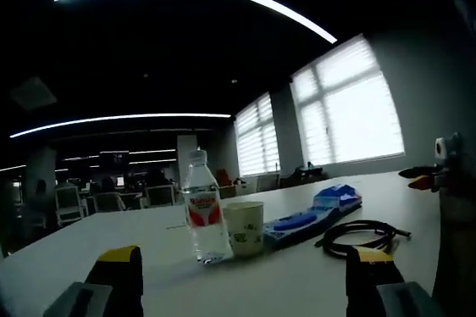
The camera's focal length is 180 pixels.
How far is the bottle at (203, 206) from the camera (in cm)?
26.5
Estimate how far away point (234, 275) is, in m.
0.205
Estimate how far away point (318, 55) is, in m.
2.773
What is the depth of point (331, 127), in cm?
279.0
